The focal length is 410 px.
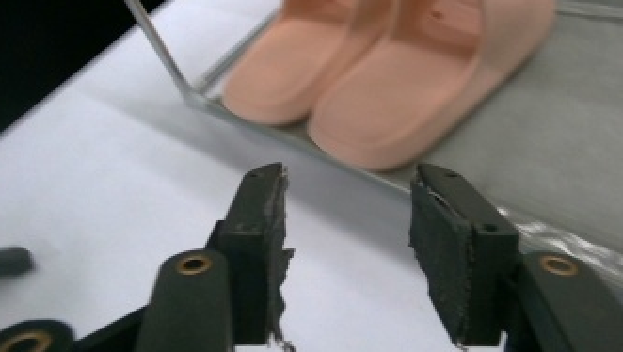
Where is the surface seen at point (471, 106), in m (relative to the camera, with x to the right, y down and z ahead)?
(0.115, -0.050, 0.293)

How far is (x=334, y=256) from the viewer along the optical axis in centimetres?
26.6

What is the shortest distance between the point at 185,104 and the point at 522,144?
0.965 feet

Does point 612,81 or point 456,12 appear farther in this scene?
point 456,12

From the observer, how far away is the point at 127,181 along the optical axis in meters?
0.352

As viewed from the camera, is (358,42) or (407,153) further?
(358,42)

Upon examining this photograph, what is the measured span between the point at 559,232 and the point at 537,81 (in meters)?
0.128

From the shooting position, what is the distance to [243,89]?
0.335m

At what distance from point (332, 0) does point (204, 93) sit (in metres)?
0.156

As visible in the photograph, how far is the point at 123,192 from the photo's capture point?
13.59 inches

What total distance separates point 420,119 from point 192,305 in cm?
23.9

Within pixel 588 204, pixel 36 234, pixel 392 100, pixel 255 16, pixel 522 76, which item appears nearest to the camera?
pixel 588 204

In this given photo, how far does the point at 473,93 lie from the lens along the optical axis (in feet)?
0.946

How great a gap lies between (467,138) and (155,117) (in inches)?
11.15

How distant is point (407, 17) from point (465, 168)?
138 millimetres

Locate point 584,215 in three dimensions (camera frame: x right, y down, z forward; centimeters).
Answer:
(16.2, 2.3, 24.0)

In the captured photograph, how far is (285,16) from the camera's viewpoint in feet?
1.252

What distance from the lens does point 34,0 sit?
3.097 feet

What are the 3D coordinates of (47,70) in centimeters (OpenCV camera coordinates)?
(-66.6, -26.7, 102.8)

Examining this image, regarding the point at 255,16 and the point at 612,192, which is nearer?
the point at 612,192

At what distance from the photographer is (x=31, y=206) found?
1.192 ft

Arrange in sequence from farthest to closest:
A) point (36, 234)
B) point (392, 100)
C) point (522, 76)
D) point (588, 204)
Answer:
point (36, 234) > point (522, 76) > point (392, 100) > point (588, 204)

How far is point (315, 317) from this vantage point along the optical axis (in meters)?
0.246
